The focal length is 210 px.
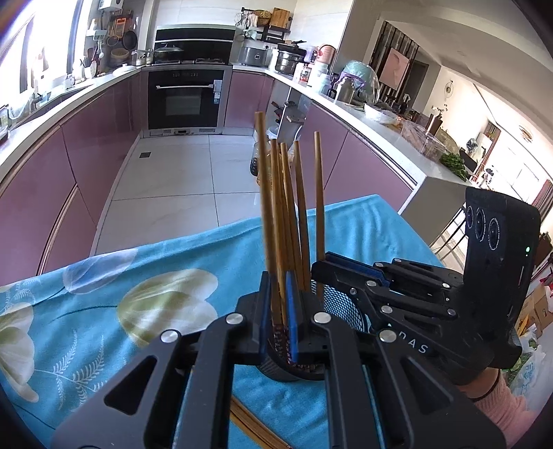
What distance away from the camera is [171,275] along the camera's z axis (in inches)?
9.31

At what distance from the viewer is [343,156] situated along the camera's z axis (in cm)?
90.2

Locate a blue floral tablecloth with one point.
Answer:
[104,311]

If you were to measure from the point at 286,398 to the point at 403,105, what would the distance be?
9.488 feet

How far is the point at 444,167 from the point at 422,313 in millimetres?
935

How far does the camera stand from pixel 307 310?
8.8 cm

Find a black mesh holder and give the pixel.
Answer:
(342, 304)

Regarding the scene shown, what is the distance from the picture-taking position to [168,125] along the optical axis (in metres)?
1.85

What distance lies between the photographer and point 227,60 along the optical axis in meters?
1.80

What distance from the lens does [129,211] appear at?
115.8cm

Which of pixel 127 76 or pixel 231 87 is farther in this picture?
pixel 231 87

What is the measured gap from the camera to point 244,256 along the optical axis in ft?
0.93

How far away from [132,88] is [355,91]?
186.2 centimetres

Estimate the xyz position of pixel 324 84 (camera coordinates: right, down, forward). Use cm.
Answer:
(28.3, -86.1, 110.2)

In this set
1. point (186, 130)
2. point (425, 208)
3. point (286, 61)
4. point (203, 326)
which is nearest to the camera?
point (203, 326)

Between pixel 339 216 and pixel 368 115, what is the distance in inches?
29.74

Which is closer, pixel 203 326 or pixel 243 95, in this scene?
pixel 203 326

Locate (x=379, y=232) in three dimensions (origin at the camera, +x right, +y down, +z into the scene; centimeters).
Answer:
(20.3, 2.0, 39.5)

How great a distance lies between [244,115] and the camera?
2058 millimetres
